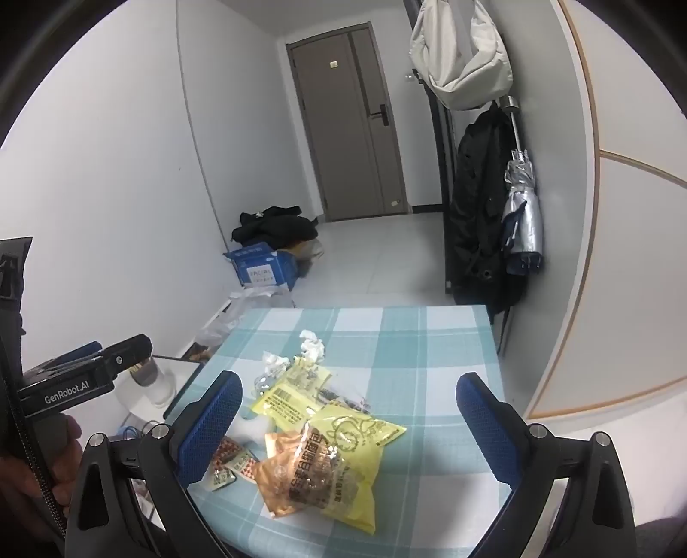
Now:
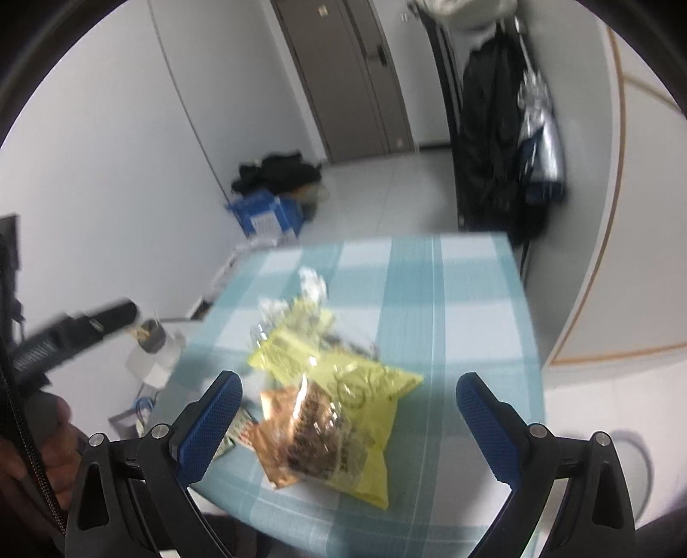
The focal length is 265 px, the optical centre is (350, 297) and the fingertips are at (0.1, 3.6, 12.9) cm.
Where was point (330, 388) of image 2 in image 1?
[328, 434]
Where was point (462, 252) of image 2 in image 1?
[445, 323]
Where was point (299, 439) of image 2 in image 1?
[300, 474]
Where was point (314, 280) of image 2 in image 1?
[314, 342]
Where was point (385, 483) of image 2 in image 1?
[372, 512]
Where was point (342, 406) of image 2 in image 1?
[338, 449]
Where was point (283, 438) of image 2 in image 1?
[284, 473]
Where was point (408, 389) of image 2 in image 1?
[394, 438]
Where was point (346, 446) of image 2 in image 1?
[340, 481]
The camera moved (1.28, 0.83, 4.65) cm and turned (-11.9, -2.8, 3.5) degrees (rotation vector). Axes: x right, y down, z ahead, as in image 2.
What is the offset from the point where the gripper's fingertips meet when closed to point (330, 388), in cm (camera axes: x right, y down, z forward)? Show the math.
In image 1: (328, 434)
Lens distortion: significant, but it mostly cancels in the depth
Corrected for the turn = (328, 434) rotated by (11.9, 2.8, -3.5) degrees = (348, 371)
Disparity in x = 348 - 330 = 18 px
Pixels from centre = 348 - 350 = -2 px
Depth = (focal length * move right - pixels from centre * move ahead) / disparity = (265 * 1.28 - (-2) * 4.65) / 18 = (339.2 - (-9.3)) / 18 = 348.5 / 18 = 19.4 cm
Right of the camera: about -1.5 cm
Down from the camera: about 6.9 cm
From the fingertips = (right, down, depth) - fingertips = (-1.5, 6.9, 19.4) - (0.1, 3.6, 12.9) = (-1.6, 3.3, 6.5) cm
Between the fingers? no
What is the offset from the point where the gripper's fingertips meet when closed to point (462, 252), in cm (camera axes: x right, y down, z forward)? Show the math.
In image 1: (445, 323)
Lens distortion: small
Corrected for the turn = (445, 323) rotated by (11.9, 2.8, -3.5) degrees = (460, 261)
Disparity in y = 261 - 252 = 9 px, too small to triangulate
Estimated depth: about 31.5 cm
Right of the camera: about 14.4 cm
Down from the camera: about -5.8 cm
From the fingertips = (right, down, depth) - fingertips = (14.4, -5.8, 31.5) - (0.1, 3.6, 12.9) = (14.3, -9.4, 18.6) cm
Between the fingers? no
